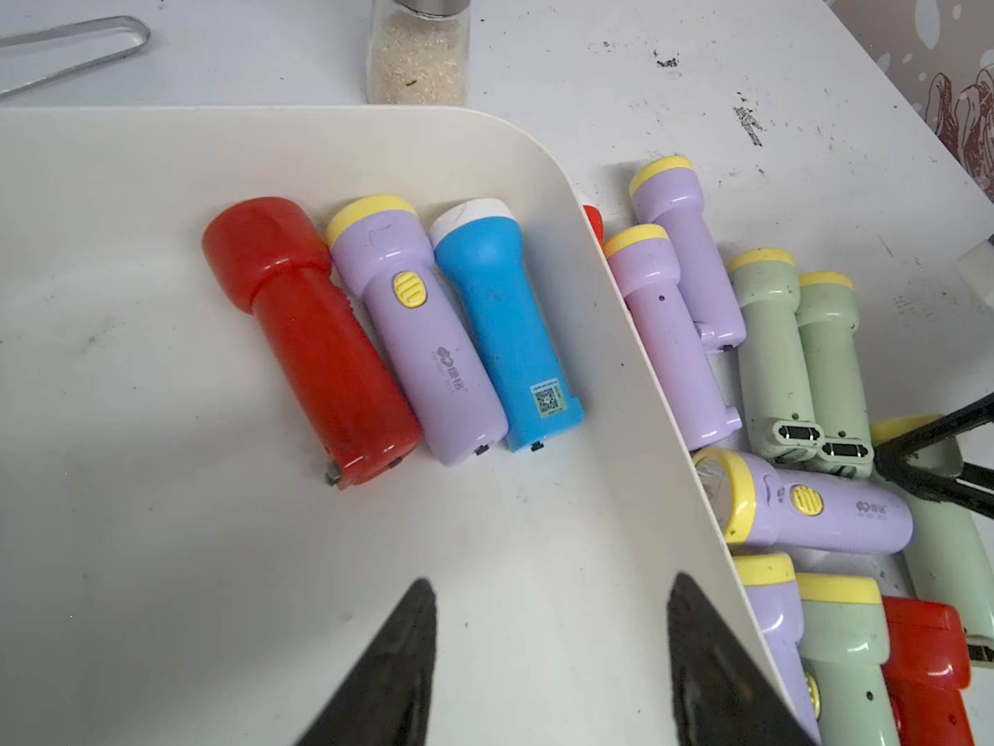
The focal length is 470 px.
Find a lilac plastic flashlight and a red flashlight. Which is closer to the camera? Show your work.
Lilac plastic flashlight: at (644, 264), depth ≈ 26.7 cm
Red flashlight: at (266, 253), depth ≈ 19.9 cm
Comparison: 19.9 < 26.7
Answer: red flashlight
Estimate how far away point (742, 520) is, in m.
0.21
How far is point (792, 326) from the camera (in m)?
0.29
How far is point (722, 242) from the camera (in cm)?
35.7
